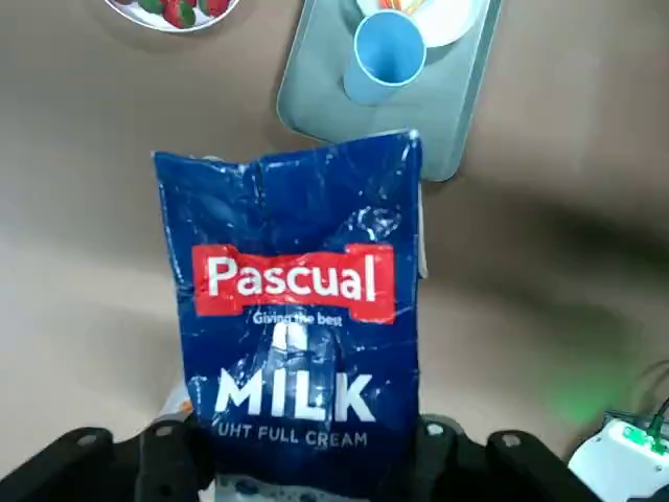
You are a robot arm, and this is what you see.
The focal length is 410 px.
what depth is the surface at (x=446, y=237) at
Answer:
About 55 centimeters.
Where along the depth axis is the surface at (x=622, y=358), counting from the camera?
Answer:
About 62 centimeters.
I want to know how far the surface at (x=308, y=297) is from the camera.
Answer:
About 10 centimeters.
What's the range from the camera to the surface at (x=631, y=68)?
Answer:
About 62 centimeters.
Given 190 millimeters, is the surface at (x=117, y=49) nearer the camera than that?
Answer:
Nope.
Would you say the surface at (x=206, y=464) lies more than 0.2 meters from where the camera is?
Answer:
Nope.
